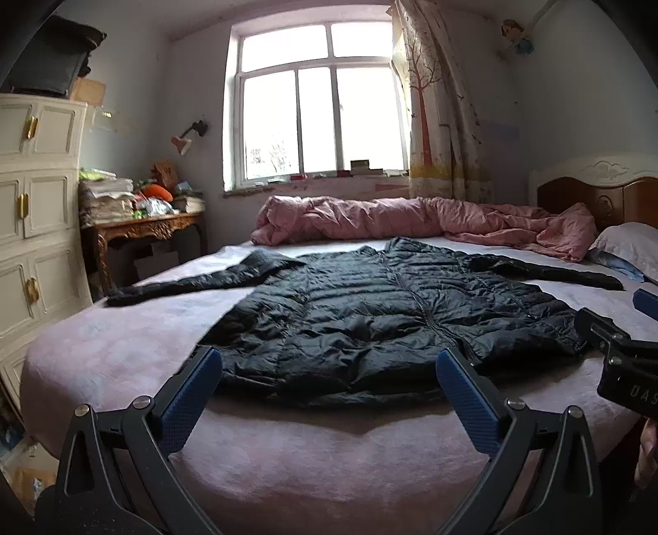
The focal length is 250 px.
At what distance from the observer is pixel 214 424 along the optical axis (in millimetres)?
163

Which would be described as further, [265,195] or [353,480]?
[265,195]

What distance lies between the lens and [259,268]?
0.570 metres

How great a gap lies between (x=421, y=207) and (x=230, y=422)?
1.303 m

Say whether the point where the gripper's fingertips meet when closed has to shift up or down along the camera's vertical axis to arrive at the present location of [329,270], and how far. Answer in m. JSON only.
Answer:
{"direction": "up", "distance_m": 0.046}

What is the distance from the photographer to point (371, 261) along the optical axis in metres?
0.680

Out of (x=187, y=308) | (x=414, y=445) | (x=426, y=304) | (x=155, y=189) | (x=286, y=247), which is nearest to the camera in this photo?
(x=414, y=445)

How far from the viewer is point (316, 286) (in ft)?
1.523

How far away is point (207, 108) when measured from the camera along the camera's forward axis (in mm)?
1413

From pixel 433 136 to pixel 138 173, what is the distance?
6.824ft

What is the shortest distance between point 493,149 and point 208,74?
2191 millimetres

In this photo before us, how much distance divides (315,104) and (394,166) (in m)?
0.736

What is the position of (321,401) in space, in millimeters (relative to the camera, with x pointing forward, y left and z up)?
(185, 4, -102)

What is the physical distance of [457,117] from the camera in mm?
1176

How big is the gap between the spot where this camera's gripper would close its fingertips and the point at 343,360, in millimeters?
93

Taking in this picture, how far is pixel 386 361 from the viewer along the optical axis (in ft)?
0.664

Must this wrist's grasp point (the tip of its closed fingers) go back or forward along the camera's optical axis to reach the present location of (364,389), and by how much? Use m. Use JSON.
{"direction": "forward", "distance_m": 0.060}

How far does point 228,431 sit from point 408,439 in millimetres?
136

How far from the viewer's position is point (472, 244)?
971mm

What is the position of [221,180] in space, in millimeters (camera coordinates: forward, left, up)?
(1545, 726, 651)

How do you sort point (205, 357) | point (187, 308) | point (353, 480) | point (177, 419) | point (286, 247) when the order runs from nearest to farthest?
point (177, 419)
point (205, 357)
point (353, 480)
point (187, 308)
point (286, 247)

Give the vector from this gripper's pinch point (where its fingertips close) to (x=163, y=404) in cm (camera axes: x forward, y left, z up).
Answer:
(-7.1, 5.2, -0.6)

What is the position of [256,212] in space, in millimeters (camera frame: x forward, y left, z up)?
(1575, 462, 410)

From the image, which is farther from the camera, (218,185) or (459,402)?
(218,185)

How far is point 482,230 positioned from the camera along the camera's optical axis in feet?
3.240

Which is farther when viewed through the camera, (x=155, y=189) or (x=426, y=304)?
(x=155, y=189)

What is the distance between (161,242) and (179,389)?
1812mm
